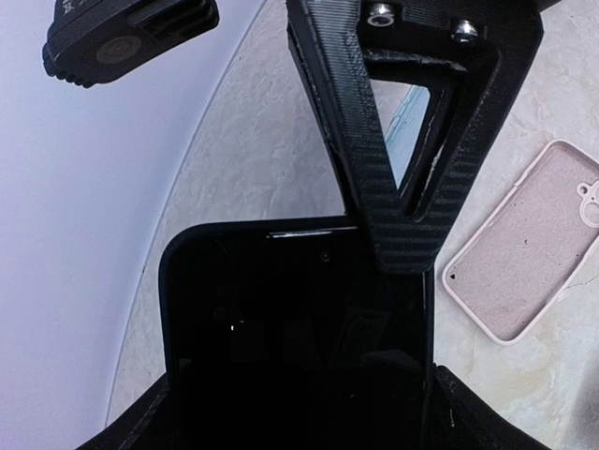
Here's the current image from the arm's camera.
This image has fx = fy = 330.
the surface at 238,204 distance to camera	38.6 cm.
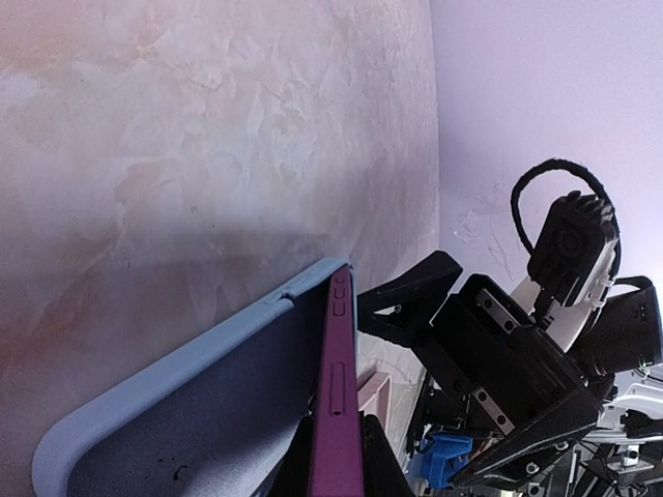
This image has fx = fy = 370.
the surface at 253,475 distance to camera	11.7 cm.
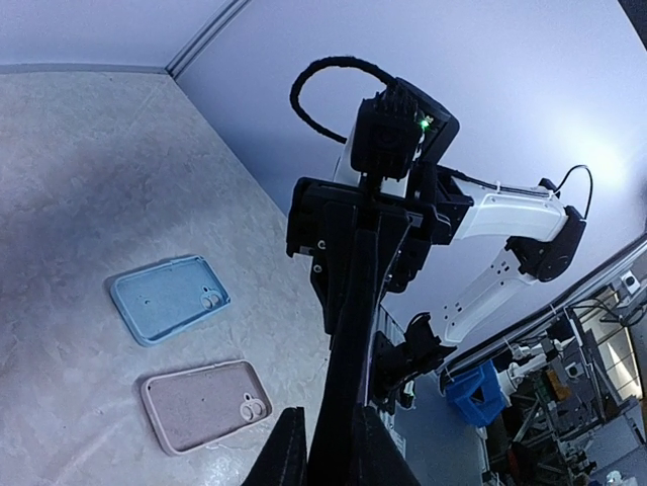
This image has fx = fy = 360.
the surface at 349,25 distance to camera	63.7 cm.
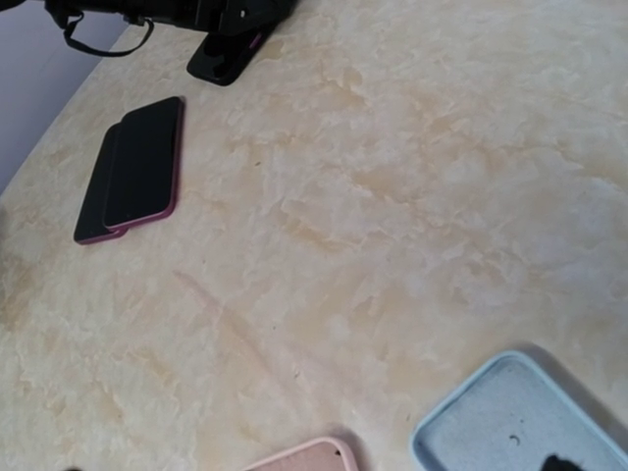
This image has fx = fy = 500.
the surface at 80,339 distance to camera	40.7 cm.
